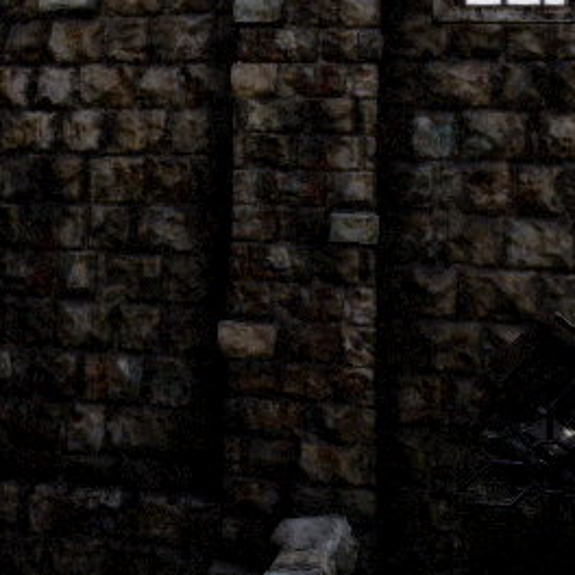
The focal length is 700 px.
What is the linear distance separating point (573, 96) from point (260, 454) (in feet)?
13.7

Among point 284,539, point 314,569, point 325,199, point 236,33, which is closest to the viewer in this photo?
point 314,569

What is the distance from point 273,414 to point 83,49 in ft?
13.4

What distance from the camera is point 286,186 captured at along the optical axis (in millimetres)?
6122

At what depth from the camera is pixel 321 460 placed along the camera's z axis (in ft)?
19.8

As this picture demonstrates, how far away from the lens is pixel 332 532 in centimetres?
524

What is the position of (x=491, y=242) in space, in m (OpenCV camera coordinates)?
(1.79, -0.42, 6.17)

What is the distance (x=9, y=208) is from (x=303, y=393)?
3.48 metres

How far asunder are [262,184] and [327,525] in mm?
2823

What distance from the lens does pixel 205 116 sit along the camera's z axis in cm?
660

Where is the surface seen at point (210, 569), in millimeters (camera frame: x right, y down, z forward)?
(-649, 2304, 6107)

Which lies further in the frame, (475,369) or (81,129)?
(81,129)

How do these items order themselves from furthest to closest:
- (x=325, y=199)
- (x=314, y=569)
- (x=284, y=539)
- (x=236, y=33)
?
1. (x=236, y=33)
2. (x=325, y=199)
3. (x=284, y=539)
4. (x=314, y=569)

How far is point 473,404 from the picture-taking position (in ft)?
20.3

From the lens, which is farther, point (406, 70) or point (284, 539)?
point (406, 70)

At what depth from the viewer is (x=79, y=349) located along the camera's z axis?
677 centimetres

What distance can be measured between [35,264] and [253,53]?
297 cm

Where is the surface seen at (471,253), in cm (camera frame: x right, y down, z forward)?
(162, -33, 619)

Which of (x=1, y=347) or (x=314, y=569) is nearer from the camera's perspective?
(x=314, y=569)

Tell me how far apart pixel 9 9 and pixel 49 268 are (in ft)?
9.17

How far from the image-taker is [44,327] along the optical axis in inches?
269

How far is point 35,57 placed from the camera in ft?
22.7

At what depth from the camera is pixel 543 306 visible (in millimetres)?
6088
